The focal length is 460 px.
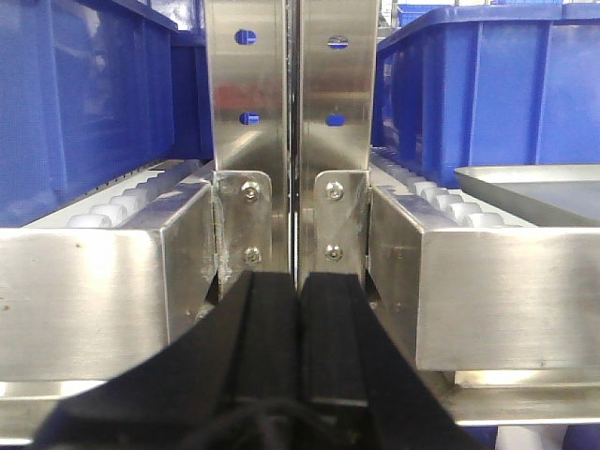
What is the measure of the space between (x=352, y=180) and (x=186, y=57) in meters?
0.42

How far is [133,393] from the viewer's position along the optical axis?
65 millimetres

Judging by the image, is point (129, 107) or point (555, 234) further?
point (129, 107)

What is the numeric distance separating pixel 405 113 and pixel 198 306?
1.214 ft

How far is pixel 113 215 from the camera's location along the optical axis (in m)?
0.31

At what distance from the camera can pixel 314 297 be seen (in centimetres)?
10.1

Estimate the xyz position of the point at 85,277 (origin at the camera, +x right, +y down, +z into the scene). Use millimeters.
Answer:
(-88, 31, 201)

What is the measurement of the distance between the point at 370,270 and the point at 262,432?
297mm

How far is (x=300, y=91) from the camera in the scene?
31.4 centimetres

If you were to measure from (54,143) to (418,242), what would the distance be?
0.837 feet

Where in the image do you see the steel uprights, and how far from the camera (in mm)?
[292, 122], 316 mm

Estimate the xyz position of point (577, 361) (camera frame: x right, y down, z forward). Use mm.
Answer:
(138, 75, 223)

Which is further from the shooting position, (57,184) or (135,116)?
(135,116)

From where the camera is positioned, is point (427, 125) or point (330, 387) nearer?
point (330, 387)

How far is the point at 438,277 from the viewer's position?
0.21m

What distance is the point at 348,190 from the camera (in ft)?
1.03

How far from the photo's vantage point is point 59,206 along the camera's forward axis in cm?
33.9

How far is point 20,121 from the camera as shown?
0.30 metres
